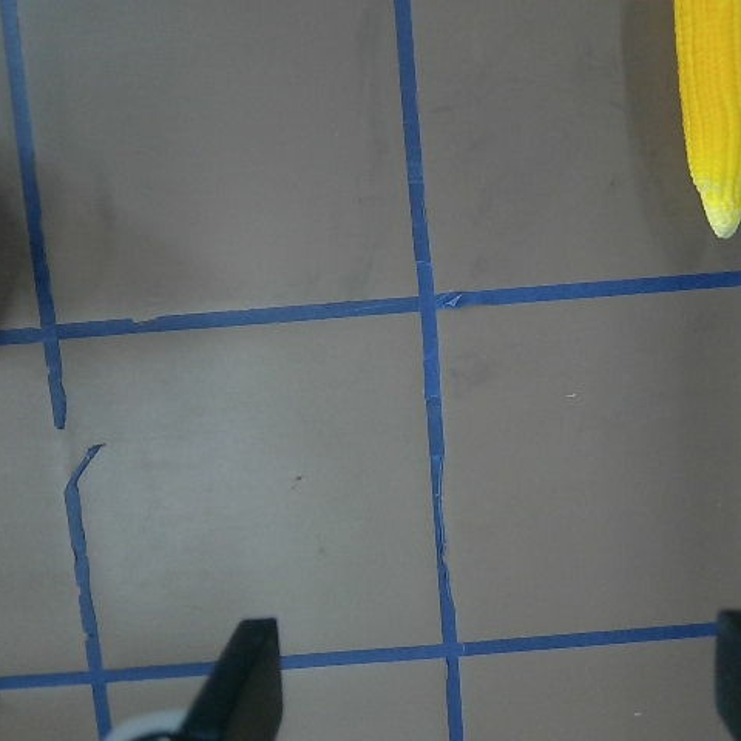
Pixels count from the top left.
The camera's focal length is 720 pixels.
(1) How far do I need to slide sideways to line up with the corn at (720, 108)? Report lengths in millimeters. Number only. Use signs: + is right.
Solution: 146
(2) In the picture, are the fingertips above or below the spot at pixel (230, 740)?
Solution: above
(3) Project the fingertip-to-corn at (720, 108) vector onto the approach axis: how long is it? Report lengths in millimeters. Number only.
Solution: 270
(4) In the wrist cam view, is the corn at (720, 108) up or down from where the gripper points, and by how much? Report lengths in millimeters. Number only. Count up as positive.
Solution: 182
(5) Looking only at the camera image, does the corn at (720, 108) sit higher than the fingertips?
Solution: yes
